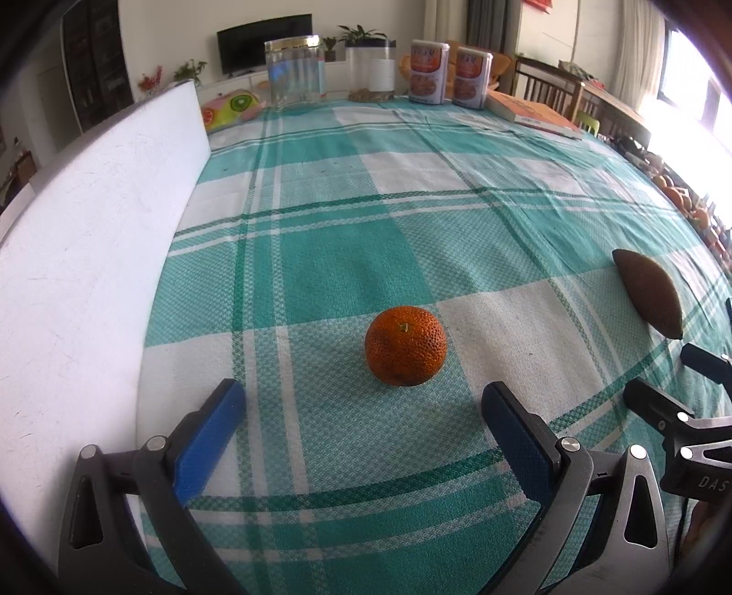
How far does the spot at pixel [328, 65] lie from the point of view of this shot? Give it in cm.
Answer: 34.0
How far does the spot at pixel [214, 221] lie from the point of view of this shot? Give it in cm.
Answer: 18.0
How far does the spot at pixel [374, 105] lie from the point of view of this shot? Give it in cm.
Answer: 36.1
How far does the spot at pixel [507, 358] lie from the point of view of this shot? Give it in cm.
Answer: 11.8
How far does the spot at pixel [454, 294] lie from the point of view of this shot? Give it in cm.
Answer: 14.0
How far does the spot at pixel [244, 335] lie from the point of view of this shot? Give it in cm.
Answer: 12.5
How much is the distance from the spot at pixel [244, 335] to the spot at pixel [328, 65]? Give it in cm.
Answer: 45.8
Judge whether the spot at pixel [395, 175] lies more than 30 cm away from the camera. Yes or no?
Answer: No.
